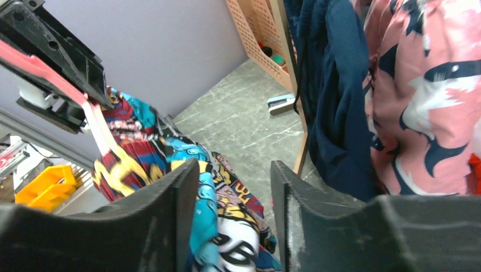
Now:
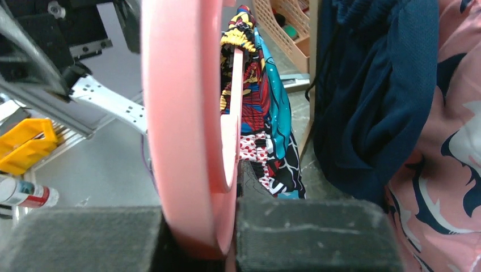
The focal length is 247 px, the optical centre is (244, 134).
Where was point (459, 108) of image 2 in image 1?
[405, 88]
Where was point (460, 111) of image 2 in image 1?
[406, 90]
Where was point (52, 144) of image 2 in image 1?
[72, 187]
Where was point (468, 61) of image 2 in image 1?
[400, 48]
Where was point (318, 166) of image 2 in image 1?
[317, 174]
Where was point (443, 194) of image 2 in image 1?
[412, 164]
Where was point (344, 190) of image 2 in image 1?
[341, 189]
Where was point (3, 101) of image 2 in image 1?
[28, 155]
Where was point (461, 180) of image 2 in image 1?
[422, 147]
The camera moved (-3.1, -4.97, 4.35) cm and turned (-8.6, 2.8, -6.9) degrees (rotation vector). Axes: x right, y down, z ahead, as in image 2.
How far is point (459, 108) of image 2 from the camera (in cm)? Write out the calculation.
In image 1: (405, 88)
Lens distortion: small
Without the rotation = (405, 88) rotated by (8.6, -2.8, 6.9) degrees = (400, 70)
Parallax in x = 400 − 459 = -59 px
Pixels from centre = 400 − 244 = 156 px
Depth = (focal length × move right − pixels from centre × move ahead) / parallax = (247 × (-3.1) − 156 × 4.35) / (-59) = (-765.7 − 678.6) / (-59) = -1444.3 / (-59) = 24.5 cm
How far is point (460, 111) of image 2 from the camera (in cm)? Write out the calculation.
In image 1: (406, 90)
Lens distortion: small
Without the rotation = (406, 90) rotated by (8.6, -2.8, 6.9) degrees = (400, 72)
Parallax in x = 400 − 460 = -60 px
Pixels from centre = 400 − 244 = 156 px
Depth = (focal length × move right − pixels from centre × move ahead) / parallax = (247 × (-3.1) − 156 × 4.35) / (-60) = (-765.7 − 678.6) / (-60) = -1444.3 / (-60) = 24.1 cm
